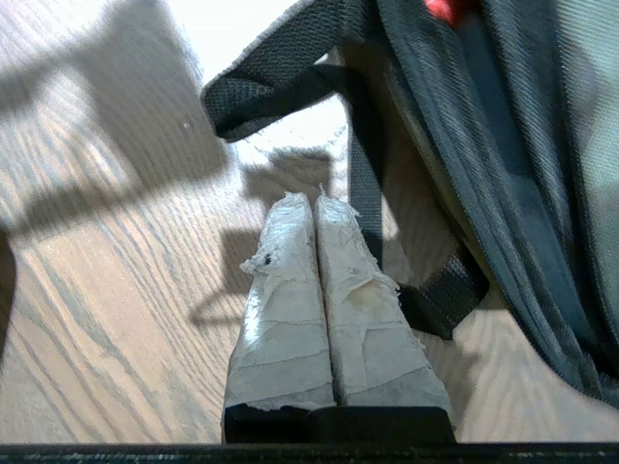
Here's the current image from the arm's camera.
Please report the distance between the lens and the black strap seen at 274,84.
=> 21.4 centimetres.
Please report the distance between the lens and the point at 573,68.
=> 14.2 centimetres.
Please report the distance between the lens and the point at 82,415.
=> 36.2 centimetres.
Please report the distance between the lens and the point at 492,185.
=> 16.1 centimetres.
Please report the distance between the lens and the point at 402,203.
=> 31.6 centimetres.
